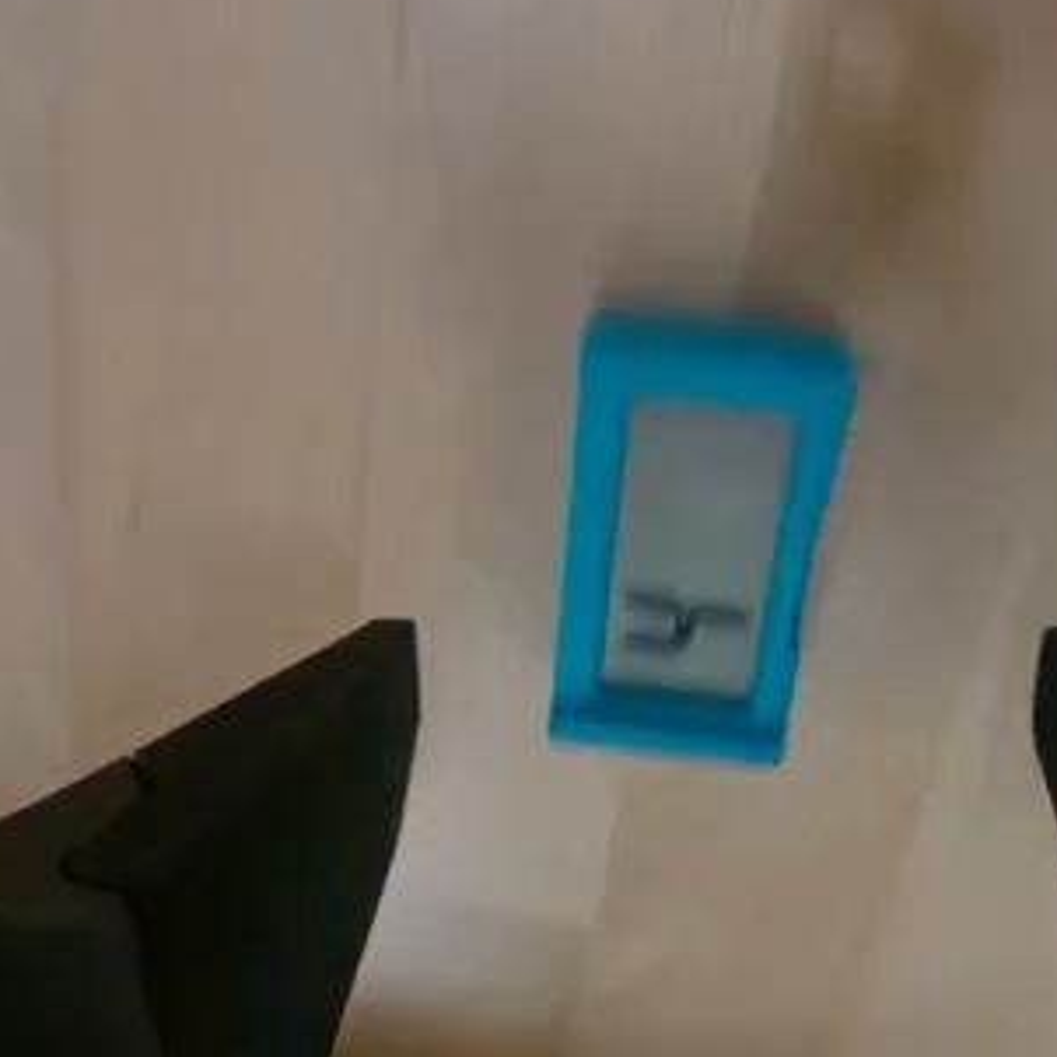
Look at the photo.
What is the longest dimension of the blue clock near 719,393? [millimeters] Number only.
65

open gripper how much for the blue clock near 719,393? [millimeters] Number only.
34

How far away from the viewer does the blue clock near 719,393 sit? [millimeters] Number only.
149

